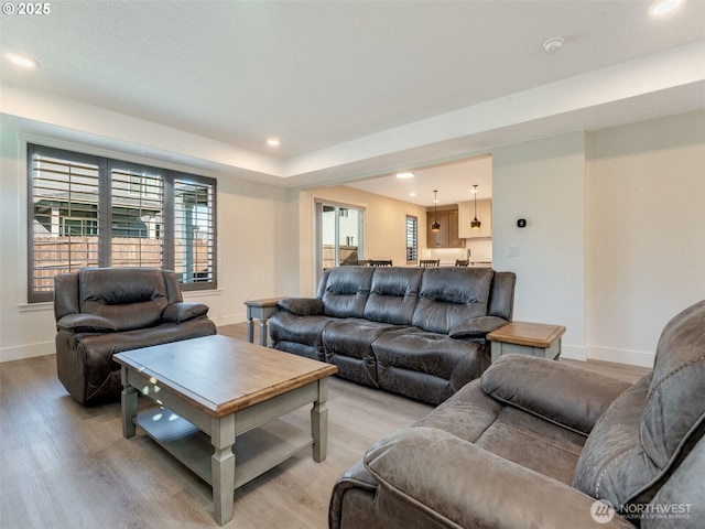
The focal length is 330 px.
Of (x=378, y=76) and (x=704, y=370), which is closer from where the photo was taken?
(x=704, y=370)

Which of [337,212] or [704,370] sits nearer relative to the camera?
[704,370]

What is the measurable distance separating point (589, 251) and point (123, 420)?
4415mm

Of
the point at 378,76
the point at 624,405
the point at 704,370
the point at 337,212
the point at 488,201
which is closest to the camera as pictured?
the point at 704,370

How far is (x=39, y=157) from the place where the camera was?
3.72 meters

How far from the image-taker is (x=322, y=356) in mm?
3012

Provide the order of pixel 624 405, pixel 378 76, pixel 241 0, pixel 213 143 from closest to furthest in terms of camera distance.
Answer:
1. pixel 624 405
2. pixel 241 0
3. pixel 378 76
4. pixel 213 143

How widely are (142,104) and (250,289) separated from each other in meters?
3.16

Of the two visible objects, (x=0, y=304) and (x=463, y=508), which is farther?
(x=0, y=304)

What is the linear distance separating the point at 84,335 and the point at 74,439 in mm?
749

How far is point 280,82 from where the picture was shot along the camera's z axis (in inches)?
122

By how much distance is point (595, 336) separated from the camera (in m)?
3.64

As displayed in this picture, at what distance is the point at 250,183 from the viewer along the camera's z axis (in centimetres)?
580

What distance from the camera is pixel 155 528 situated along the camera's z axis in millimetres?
1353

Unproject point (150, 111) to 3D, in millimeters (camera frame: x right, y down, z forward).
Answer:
(-2245, -1694, 3719)

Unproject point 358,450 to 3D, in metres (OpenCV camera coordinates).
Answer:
(0.03, 1.06, 1.92)

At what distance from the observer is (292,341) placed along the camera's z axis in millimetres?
3238

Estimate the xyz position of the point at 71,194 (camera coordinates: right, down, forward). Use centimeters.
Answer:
(-330, -82, 392)

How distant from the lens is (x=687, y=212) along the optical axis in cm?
318

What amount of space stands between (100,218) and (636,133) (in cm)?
607

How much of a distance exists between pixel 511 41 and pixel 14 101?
14.4 feet

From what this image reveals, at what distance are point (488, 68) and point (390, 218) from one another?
18.6 feet

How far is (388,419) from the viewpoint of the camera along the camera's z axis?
228 centimetres
